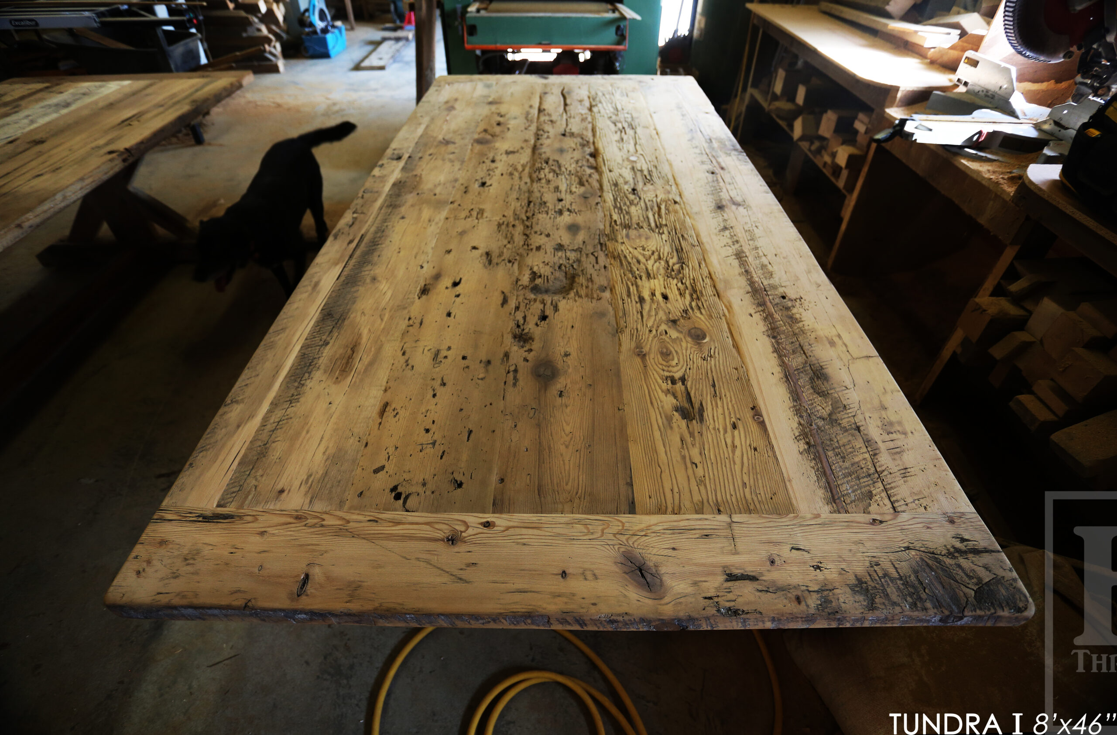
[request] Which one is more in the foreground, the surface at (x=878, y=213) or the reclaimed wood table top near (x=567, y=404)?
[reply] the reclaimed wood table top near (x=567, y=404)
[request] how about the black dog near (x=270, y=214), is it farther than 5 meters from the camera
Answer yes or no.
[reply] no
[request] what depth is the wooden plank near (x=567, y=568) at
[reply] around 82.4 centimeters
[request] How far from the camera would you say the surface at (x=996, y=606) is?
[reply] around 79.1 centimeters
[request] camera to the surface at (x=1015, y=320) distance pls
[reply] around 149.7 centimeters
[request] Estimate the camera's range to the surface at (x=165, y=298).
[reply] around 252.2 centimeters
